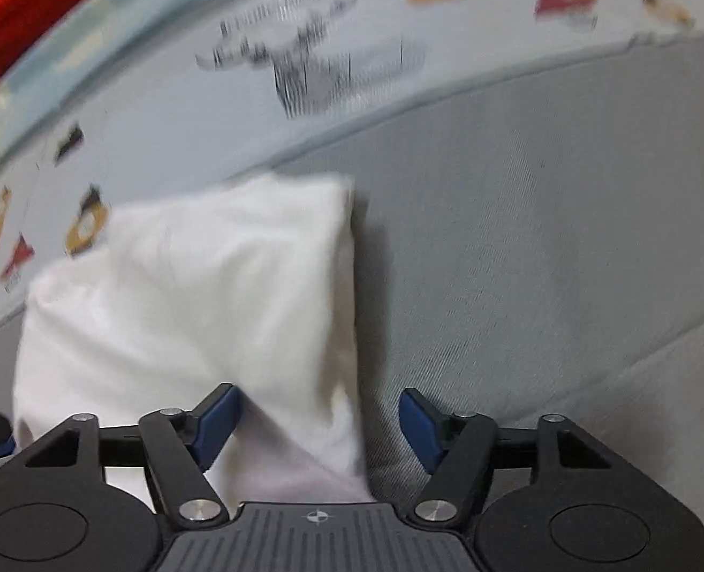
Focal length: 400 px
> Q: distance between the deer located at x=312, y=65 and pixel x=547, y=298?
~9.7 inches
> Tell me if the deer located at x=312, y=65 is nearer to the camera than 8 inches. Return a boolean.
false
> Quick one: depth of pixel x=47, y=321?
~6.7 inches
